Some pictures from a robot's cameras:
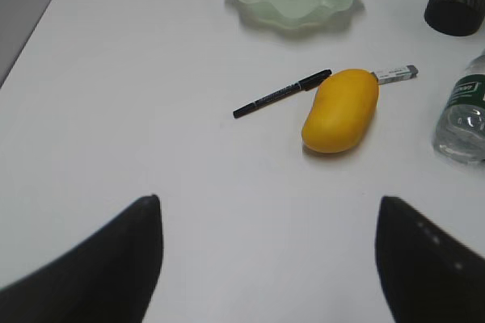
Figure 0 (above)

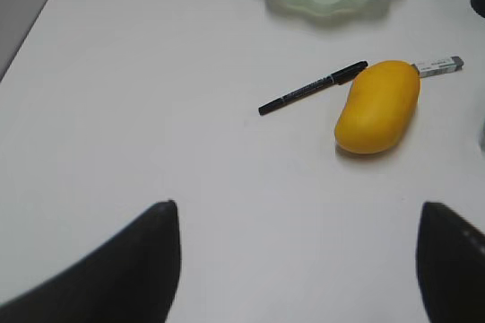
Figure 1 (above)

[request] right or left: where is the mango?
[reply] right
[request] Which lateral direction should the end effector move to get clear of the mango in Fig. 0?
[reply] left
